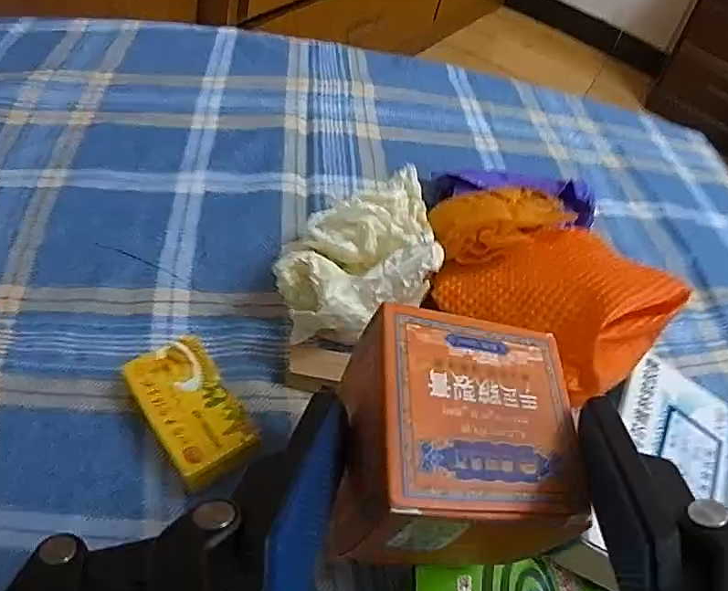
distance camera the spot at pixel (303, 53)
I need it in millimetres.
323

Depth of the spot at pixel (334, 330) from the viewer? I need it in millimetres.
173

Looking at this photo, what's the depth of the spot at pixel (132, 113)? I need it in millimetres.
258

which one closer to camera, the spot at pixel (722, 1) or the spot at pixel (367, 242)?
spot at pixel (367, 242)

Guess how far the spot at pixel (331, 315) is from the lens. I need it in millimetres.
163

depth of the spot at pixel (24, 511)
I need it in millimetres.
137

